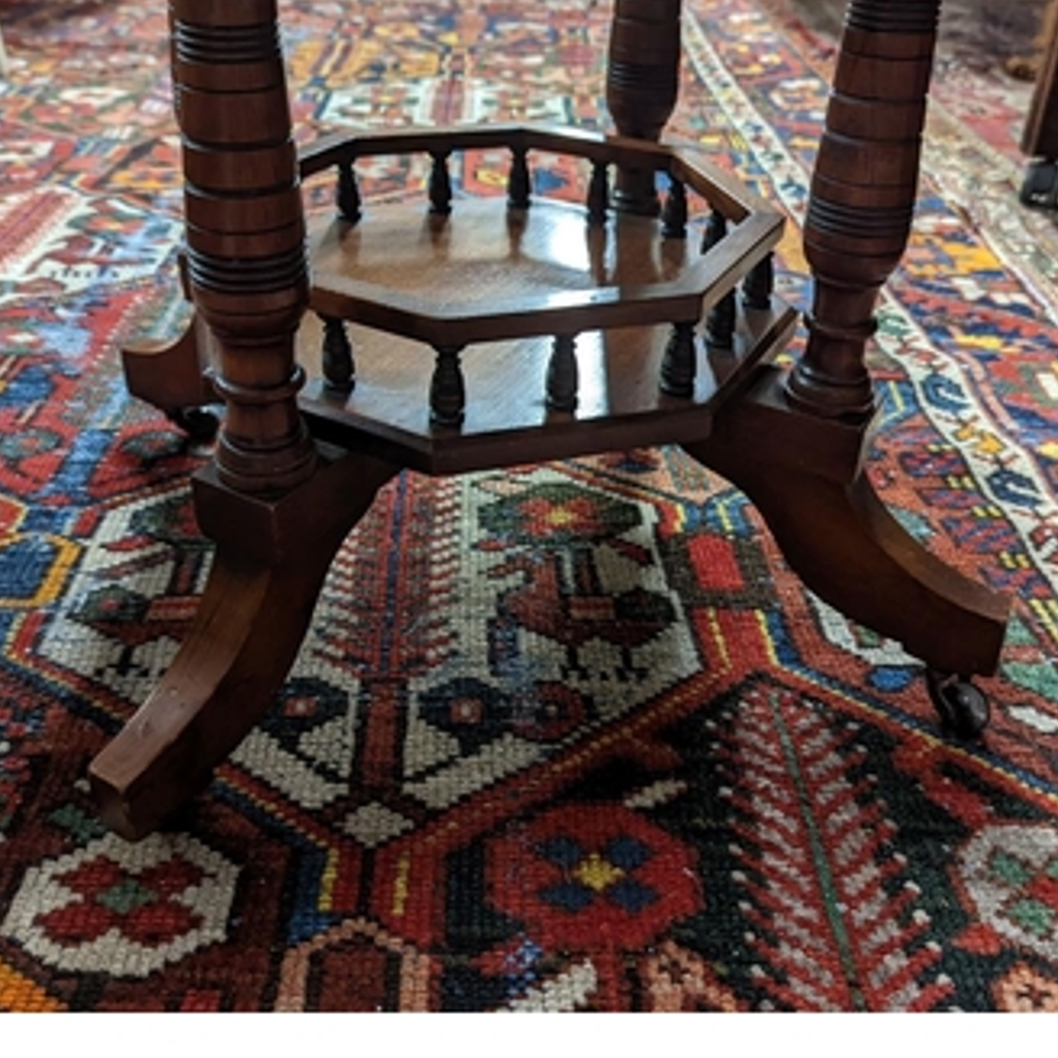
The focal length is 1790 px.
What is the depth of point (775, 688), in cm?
100.7
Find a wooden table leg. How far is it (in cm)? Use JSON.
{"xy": [237, 330], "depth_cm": 85.5}
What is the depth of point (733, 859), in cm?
89.2
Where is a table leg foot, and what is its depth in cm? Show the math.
Pixel: (853, 537)
Opposite edges: (724, 414), (995, 672)
Size in the image = √((995 - 724)² + (672 - 414)²) = 374 px
Real size ≈ 20.3 cm
Depth = focal length · real size / size in the image = 1790 · 20.3 / 374 = 97.2 cm
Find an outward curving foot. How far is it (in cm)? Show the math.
Pixel: (233, 640)
Opposite edges: (117, 830), (343, 456)
Size in the image = √((343 - 117)² + (830 - 456)²) = 437 px
Real size ≈ 21.9 cm
Depth = focal length · real size / size in the image = 1790 · 21.9 / 437 = 89.7 cm
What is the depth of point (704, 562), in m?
1.119
